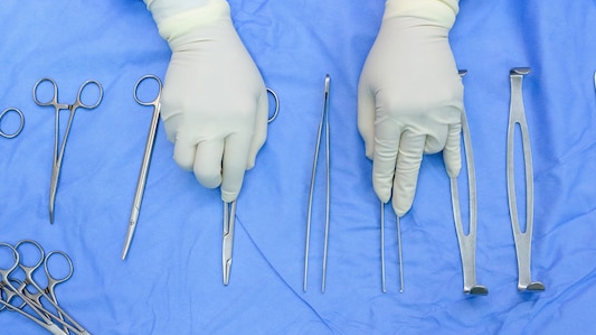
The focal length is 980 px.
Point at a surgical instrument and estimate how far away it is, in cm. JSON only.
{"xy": [472, 213], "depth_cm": 95.6}
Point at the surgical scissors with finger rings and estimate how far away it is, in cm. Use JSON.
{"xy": [57, 126], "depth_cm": 100.5}
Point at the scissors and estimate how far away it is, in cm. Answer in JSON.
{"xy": [233, 216], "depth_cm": 96.2}
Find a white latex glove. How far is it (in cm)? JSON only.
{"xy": [412, 77], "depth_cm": 94.0}
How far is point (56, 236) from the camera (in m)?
0.974
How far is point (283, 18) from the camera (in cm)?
103.3
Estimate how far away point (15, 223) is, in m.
0.979
